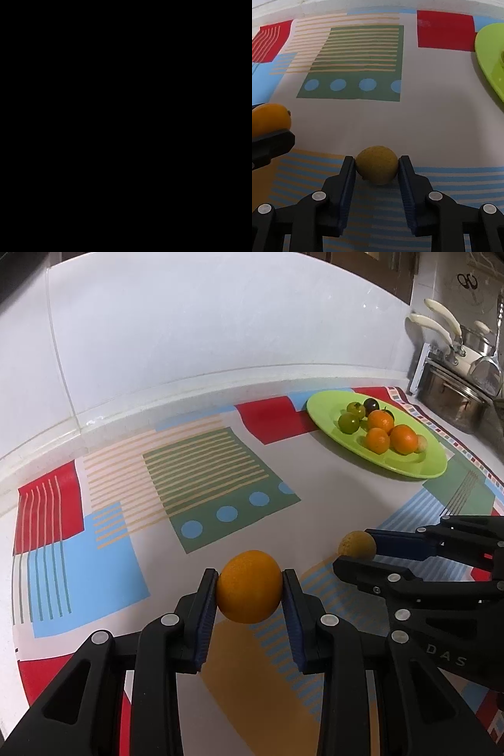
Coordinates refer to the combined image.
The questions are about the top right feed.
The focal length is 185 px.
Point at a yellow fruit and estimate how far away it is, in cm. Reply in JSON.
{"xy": [377, 164], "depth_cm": 10.8}
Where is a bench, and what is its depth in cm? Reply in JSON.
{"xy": [434, 121], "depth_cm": 14.6}
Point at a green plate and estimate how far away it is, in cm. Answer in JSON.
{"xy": [494, 46], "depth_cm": 17.6}
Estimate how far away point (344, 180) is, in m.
0.091
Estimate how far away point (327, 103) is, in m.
0.168
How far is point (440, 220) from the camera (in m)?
0.061
